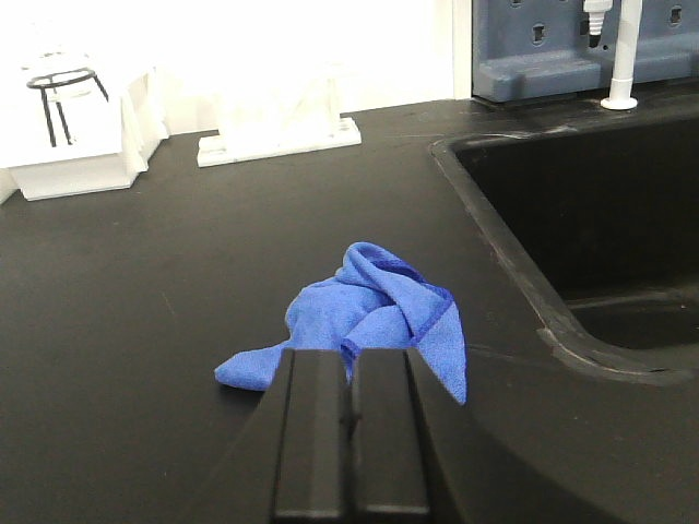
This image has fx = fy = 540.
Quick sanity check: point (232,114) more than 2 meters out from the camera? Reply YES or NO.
NO

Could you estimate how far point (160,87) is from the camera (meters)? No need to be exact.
roughly 0.80 meters

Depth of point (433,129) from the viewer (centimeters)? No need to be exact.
roughly 74 centimeters

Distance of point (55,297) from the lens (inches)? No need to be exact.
roughly 18 inches

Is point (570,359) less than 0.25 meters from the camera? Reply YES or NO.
NO

